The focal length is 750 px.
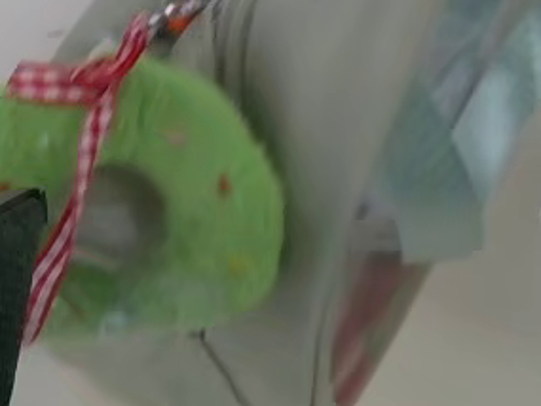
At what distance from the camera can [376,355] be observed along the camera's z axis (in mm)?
259

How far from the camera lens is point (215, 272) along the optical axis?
0.457ft

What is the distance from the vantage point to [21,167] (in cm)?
12.6

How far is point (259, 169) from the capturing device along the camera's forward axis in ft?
0.451

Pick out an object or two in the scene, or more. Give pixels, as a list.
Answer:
- keychain (145, 203)

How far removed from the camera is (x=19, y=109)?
0.123 metres

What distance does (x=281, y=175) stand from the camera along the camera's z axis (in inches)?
5.88

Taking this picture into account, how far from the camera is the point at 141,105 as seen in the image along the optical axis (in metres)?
0.129

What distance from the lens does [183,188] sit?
0.443 ft
